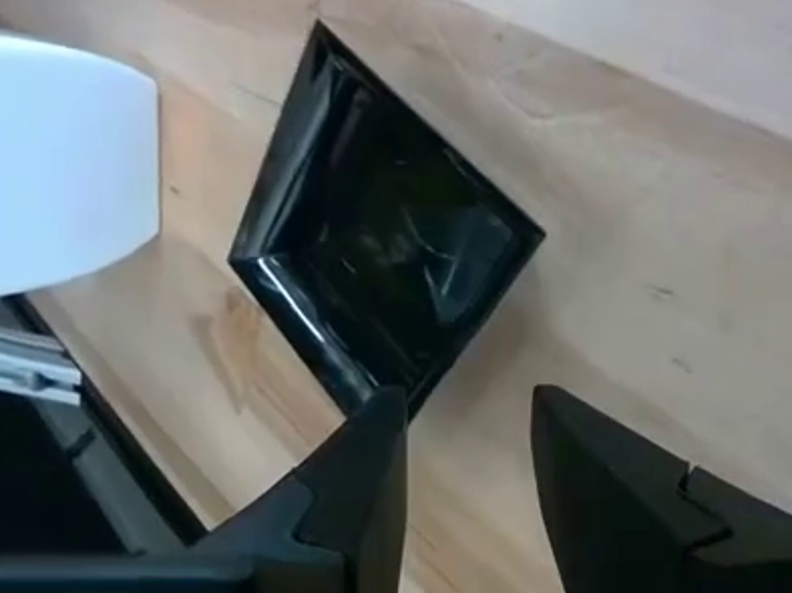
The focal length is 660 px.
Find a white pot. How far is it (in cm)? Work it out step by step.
Position in the image: (15, 113)
Opposite edges: (1, 34), (50, 284)
Apparent size = sqrt((50 - 1)^2 + (284 - 34)^2) = 255 px
Real size: about 6.4 cm
Depth = focal length * real size / apparent size = 660 * 6.4 / 255 = 16.6 cm
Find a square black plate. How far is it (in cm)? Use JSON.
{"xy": [386, 244], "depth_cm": 14.0}
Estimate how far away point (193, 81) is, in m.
0.180
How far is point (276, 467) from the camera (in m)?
0.190
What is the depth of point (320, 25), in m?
0.143
